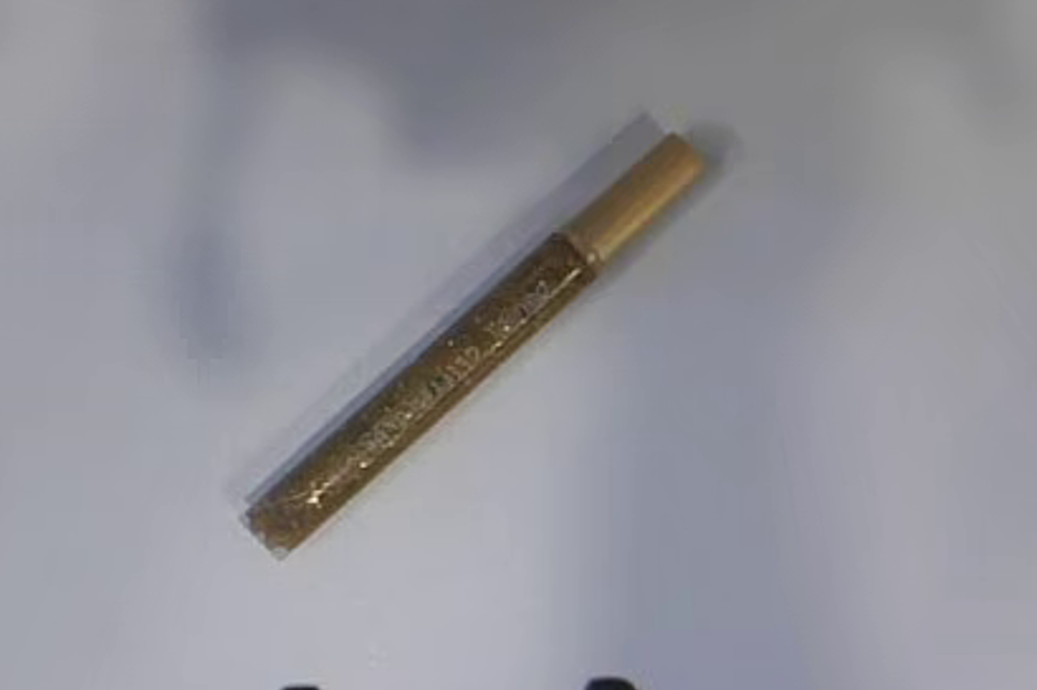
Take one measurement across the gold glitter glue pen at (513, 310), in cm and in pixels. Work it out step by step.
Actual size ≈ 13.1 cm
Edge pixels: (258, 537), (695, 150)
Size in pixels = √((695 - 258)² + (537 - 150)²) = 584 px
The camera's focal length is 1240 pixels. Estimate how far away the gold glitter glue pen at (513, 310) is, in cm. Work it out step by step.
Depth = focal length · actual size / size in pixels = 1240 · 13.1 / 584 = 27.8 cm
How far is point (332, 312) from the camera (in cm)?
28.6
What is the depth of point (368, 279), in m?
0.284
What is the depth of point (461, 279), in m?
0.284
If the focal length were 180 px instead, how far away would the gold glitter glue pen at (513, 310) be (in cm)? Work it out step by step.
Depth = focal length · actual size / size in pixels = 180 · 13.1 / 584 = 4.0 cm
